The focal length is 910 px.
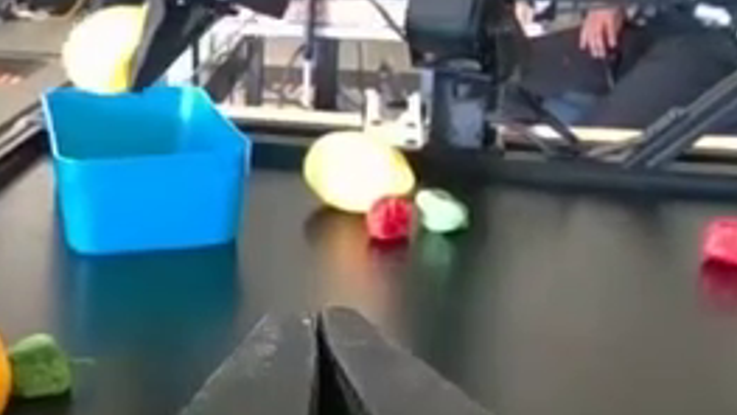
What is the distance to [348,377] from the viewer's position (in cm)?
8.5

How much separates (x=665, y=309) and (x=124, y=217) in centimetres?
31.4

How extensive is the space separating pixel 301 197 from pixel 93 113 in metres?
0.17

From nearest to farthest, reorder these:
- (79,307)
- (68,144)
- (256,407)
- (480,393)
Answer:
(256,407), (480,393), (79,307), (68,144)

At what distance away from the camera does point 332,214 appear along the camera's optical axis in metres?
0.63

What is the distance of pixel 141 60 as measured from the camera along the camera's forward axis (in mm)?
537

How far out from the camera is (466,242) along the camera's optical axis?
599mm

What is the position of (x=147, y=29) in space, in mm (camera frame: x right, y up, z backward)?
(-132, 106, -528)

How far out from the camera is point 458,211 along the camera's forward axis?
0.61 metres

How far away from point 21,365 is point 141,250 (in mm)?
167

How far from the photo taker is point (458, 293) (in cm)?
53.1

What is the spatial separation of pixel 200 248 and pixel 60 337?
0.438 feet

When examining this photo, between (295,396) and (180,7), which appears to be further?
(180,7)

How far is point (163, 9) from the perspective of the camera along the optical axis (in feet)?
1.68

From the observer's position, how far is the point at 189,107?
677 mm

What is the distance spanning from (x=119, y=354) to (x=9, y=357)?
60mm

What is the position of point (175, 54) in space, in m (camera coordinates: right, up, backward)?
(-0.118, 0.093, -0.541)

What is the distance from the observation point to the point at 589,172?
723 millimetres

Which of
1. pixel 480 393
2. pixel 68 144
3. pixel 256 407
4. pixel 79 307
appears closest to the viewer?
pixel 256 407

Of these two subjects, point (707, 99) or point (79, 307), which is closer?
point (79, 307)

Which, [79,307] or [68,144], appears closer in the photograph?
[79,307]

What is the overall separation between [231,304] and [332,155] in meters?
0.17

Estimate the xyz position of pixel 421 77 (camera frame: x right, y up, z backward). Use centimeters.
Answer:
(4.1, 10.8, -76.1)
